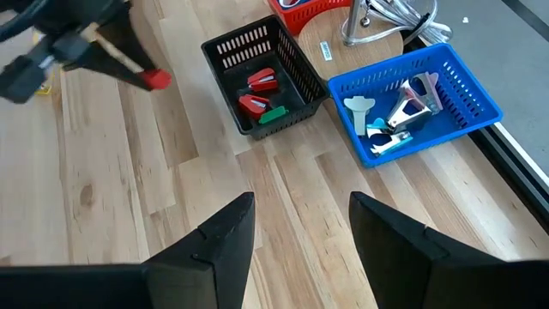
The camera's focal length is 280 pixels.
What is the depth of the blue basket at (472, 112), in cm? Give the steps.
Physical size ≈ 15.7 cm
Edge pixels: (344, 125), (475, 79)
Size in pixels = √((475 − 344)² + (125 − 79)²) = 139 px
Distance = focal length × physical size ÷ size in pixels = 280 × 15.7 ÷ 139 = 31.6 cm
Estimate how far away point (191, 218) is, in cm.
33.3
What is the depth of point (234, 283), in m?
0.076
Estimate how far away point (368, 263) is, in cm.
8.8
